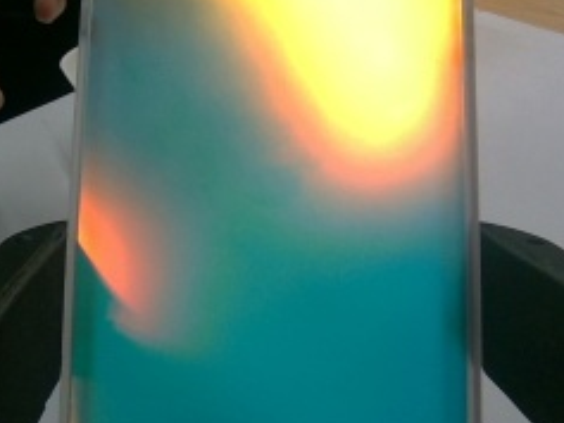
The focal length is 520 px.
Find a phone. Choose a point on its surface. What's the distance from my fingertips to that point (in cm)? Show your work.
Where the fingertips would meet: pixel (261, 267), depth ≈ 11.2 cm
Phone: pixel (277, 300), depth ≈ 7.8 cm
Ahead = object depth - fingertip depth = 7.8 - 11.2 = -3.4 cm
Right of the fingertips ≈ 0.0 cm
Down from the fingertips ≈ 0.2 cm
Distance = √(ahead² + right² + down²) = √((-3.4)² + 0.0² + 0.2²) = 3.4 cm
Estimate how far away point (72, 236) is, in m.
0.083
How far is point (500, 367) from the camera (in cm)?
8.3
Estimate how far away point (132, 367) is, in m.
0.079
